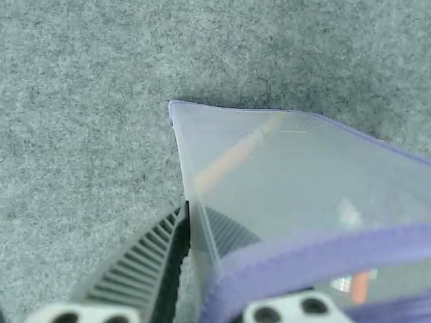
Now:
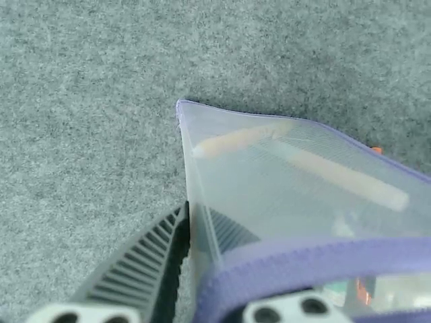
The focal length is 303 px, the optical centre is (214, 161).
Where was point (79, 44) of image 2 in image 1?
[28, 58]
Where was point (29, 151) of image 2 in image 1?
out of view
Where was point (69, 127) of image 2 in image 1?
[31, 144]
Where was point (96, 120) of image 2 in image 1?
[58, 134]
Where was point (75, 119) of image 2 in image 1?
[36, 136]
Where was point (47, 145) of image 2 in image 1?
[12, 165]
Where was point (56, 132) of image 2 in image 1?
[19, 151]
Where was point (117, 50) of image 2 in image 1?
[69, 60]
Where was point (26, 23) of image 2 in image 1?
out of view
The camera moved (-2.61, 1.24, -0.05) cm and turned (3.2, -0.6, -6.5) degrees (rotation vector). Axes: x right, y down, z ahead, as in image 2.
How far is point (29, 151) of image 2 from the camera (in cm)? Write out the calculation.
Match in image 1: out of view, so can't triangulate
Depth ≈ 25.9 cm
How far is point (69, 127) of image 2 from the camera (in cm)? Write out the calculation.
Match in image 1: (31, 144)
Lens distortion: small
Without the rotation = (31, 144) rotated by (-3.2, 0.6, 6.5) degrees = (38, 141)
Disparity in x = 38 - 69 = -31 px
Pixels from centre = 38 - 214 = -176 px
Depth = (focal length * move right - pixels from centre * move ahead) / disparity = (303 * (-2.61) - (-176) * (-0.05)) / (-31) = (-790.83 - 8.8) / (-31) = -799.63 / (-31) = 25.8 cm
